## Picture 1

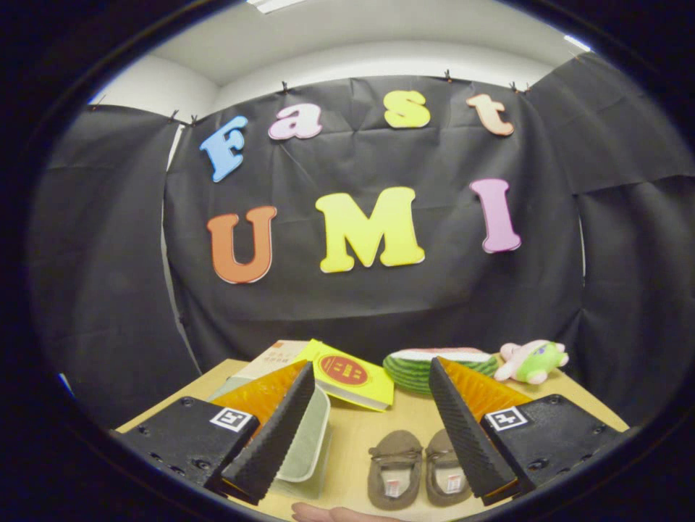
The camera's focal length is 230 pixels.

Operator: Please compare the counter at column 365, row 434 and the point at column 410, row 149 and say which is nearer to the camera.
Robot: The counter at column 365, row 434
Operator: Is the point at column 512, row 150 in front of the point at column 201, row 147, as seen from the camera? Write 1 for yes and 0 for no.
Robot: 1
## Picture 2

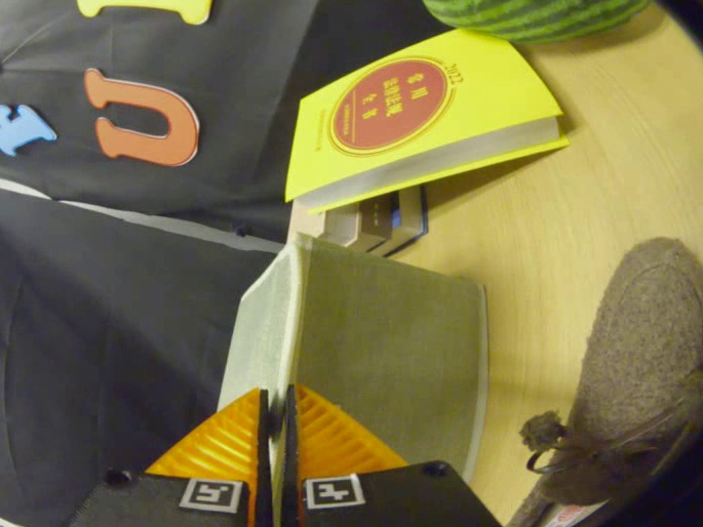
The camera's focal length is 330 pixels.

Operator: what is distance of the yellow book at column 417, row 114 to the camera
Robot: 0.251 m
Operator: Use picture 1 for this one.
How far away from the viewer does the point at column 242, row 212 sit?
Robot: 0.835 m
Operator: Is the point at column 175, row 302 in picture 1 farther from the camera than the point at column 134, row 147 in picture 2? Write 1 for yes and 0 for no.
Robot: 1
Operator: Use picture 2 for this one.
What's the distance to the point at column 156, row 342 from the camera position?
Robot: 0.840 m
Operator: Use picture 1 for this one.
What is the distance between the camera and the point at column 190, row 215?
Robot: 0.870 m
